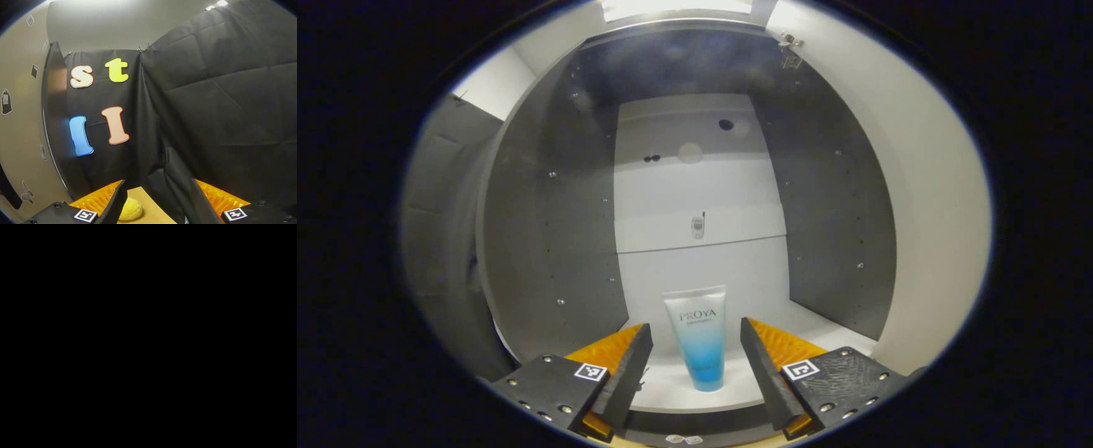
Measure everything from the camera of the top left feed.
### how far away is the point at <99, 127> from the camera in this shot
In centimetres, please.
That's 77.1 cm.

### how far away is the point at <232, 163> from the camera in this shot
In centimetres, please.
That's 41.9 cm.

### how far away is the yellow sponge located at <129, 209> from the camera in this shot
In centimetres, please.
That's 37.2 cm.

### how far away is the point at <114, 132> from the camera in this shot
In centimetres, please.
That's 80.0 cm.

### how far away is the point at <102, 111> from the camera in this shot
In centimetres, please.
That's 80.7 cm.

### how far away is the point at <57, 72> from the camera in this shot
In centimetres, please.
That's 37.3 cm.

